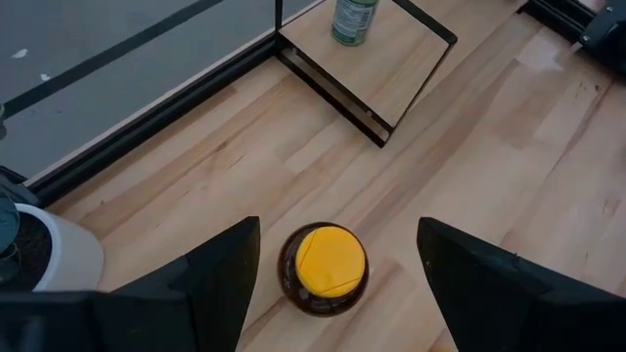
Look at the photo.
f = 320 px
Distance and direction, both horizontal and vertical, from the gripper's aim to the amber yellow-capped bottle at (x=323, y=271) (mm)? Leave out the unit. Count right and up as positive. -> -5, -73
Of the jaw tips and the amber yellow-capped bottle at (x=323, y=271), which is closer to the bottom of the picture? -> the amber yellow-capped bottle at (x=323, y=271)
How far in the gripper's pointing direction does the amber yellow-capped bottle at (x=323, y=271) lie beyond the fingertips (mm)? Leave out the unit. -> 80
